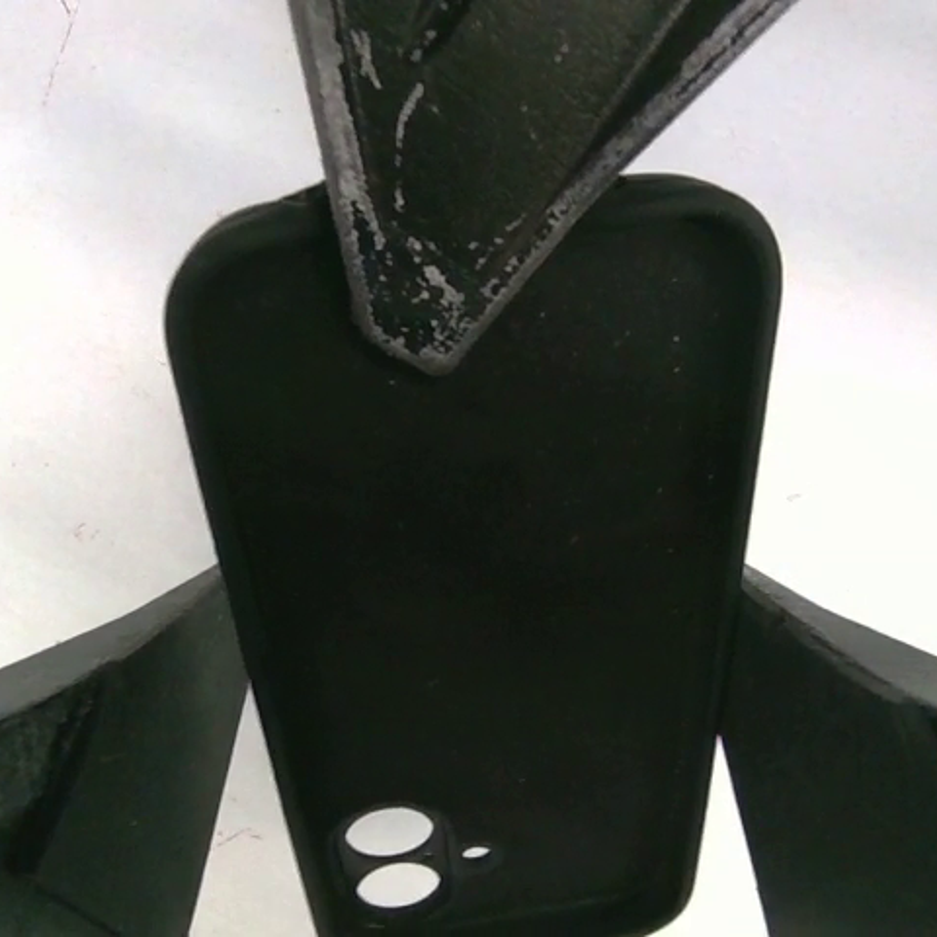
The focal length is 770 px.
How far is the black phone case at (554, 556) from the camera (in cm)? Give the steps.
Actual span ≈ 7.3 cm
Edge pixels: (219, 556), (742, 556)
Span in pixels = 742 - 219 = 523 px
Distance from the camera = focal length · actual span / span in pixels = 770 · 7.3 / 523 = 10.7 cm
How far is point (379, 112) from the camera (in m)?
0.070
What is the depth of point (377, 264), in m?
0.082
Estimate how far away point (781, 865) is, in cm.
10.1
